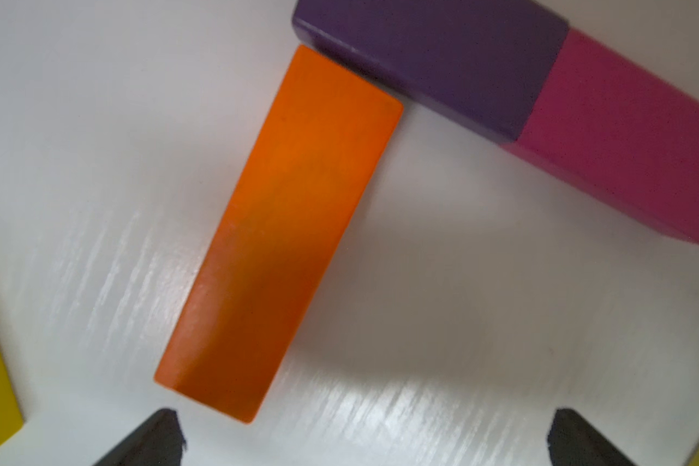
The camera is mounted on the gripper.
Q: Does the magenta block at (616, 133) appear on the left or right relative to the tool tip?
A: Right!
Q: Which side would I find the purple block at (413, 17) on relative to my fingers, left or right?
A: Right!
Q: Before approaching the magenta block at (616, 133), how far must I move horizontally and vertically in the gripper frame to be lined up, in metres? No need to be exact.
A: You'd move 0.07 metres right and 0.07 metres up.
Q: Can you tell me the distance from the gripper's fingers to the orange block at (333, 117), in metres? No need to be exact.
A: I estimate 0.08 metres.
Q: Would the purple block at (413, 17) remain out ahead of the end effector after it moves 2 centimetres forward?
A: yes
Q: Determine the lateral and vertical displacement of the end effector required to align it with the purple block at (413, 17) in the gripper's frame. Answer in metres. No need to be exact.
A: The gripper should go 0.01 metres right and 0.09 metres up.
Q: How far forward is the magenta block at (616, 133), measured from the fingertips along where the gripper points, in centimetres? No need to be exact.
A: 3 centimetres or so.
